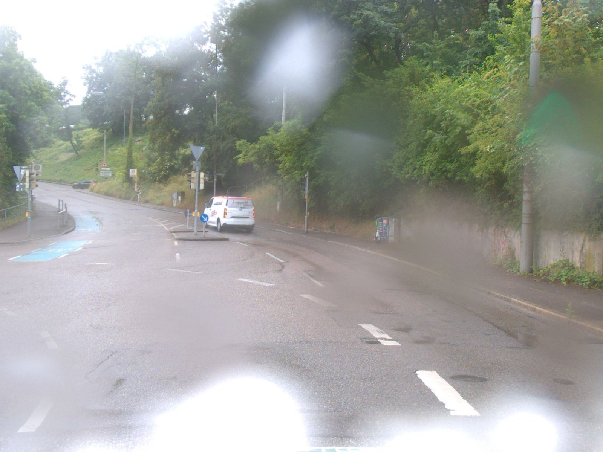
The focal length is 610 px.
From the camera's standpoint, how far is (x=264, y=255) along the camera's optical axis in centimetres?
2116

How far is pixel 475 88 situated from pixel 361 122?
7.01 meters

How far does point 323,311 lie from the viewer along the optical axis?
33.5ft

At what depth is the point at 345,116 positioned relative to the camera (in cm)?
3149

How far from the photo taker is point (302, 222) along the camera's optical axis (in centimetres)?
3889

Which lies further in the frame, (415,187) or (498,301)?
(415,187)

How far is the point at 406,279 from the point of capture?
50.5ft

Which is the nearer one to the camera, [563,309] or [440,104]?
[563,309]

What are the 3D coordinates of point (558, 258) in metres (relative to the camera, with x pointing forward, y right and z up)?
(15.11, 6.40, -0.78)

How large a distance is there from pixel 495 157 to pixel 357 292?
22.6 feet

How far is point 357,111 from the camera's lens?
28206 mm

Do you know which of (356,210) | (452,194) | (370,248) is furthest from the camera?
(356,210)

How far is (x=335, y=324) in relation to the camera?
8848 mm

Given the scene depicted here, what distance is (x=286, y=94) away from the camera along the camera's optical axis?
43.0 metres

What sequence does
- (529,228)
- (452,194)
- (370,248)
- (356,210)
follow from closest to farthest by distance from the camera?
(529,228)
(452,194)
(370,248)
(356,210)

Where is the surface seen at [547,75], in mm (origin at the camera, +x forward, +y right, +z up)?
(14272, 5794, 3374)

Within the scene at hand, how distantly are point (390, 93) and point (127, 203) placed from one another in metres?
42.8

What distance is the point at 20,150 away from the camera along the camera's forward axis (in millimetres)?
37406

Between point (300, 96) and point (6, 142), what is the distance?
1662 centimetres

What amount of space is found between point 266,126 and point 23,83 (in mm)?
21410

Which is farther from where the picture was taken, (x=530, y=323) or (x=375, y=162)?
(x=375, y=162)

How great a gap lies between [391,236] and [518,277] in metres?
12.9

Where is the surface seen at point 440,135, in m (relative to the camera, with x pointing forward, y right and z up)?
(20.30, 4.65, 2.89)
